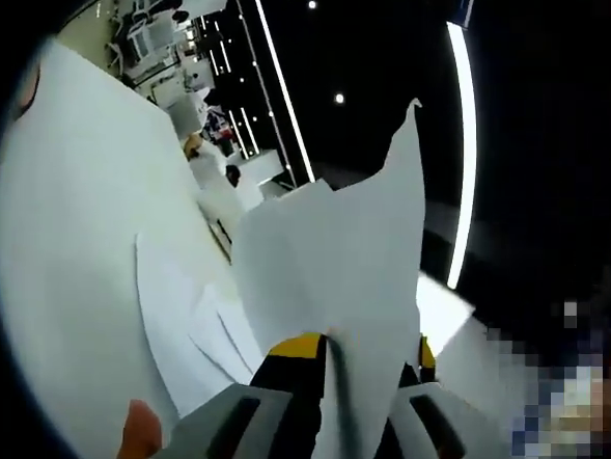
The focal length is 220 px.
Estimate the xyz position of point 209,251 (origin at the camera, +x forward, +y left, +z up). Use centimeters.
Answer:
(54.9, 26.2, -5.8)

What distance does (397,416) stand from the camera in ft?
0.139

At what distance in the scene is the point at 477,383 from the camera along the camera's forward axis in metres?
1.433

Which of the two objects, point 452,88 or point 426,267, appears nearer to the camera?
point 452,88

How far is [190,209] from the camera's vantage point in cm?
56.8

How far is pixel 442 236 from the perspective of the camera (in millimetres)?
2633

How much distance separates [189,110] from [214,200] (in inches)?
69.90

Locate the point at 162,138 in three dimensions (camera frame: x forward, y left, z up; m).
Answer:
(0.507, 0.433, 0.267)

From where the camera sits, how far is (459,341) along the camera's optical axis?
199.8 centimetres

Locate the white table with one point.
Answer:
(61, 253)

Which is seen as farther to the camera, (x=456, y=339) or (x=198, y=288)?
(x=456, y=339)

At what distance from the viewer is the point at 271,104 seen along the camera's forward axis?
4.801 m

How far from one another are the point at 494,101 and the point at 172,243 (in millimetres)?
2392

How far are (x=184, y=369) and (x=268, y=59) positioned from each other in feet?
17.774

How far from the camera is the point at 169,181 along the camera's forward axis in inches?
17.70

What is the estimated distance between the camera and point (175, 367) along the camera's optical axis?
0.140 m

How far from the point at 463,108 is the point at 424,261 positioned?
259.9 centimetres

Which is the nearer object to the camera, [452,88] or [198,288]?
[198,288]
